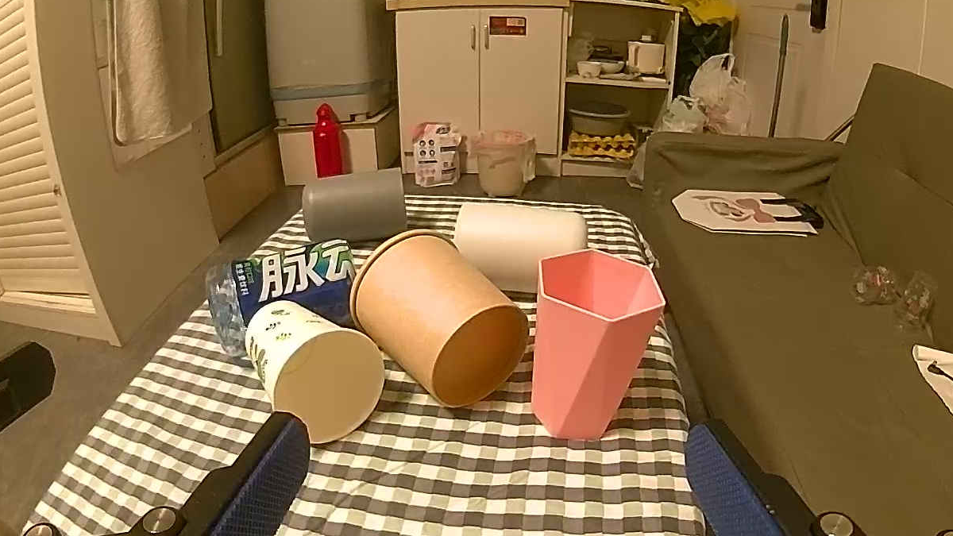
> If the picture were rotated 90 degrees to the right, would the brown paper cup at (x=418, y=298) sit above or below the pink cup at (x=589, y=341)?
above
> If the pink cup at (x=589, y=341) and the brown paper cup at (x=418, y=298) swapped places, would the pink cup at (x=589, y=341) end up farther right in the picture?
no
